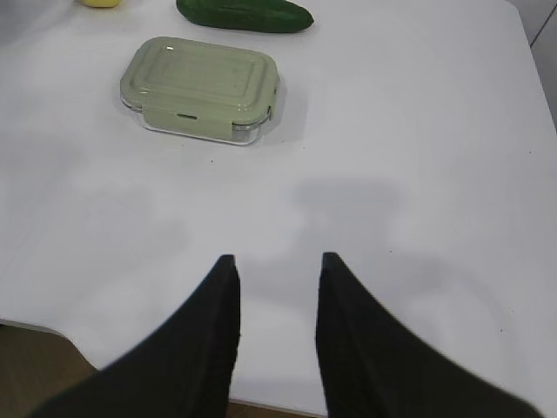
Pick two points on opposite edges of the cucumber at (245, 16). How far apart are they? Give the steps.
Real size ~ 16.3 cm
Edge pixels: (184, 16), (311, 16)
Size in pixels = 311 - 184 = 127 px
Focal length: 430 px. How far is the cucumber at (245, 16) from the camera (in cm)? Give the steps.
Distance from the camera = focal length * real size / size in pixels = 430 * 16.3 / 127 = 55.2 cm
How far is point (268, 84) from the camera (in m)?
0.433
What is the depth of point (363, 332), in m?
0.080
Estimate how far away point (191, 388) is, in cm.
6.2
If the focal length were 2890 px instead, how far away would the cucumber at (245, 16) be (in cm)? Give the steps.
Distance from the camera = focal length * real size / size in pixels = 2890 * 16.3 / 127 = 370.9 cm
